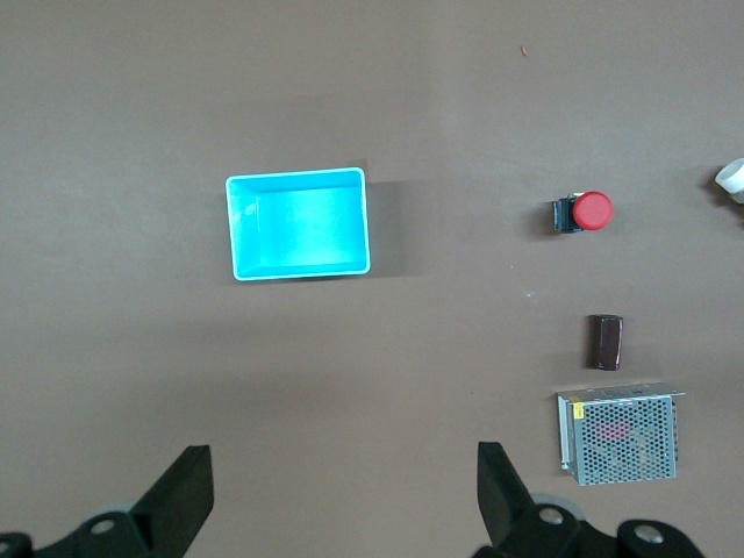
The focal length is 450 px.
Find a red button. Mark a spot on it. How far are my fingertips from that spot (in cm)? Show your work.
Where the fingertips would meet: at (347, 454), depth ~ 16.4 cm
Red button: at (593, 209), depth ~ 44.8 cm
Forward = object depth - fingertip depth = 44.8 - 16.4 = 28.4 cm
Right of the fingertips ~ 22.8 cm
Down from the fingertips ~ -13.6 cm
Distance = sqrt(forward**2 + right**2 + down**2) = sqrt(28.4**2 + 22.8**2 + (-13.6)**2) = 38.9 cm
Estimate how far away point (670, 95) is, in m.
0.505
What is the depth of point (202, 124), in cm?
53.0
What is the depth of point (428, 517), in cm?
56.6
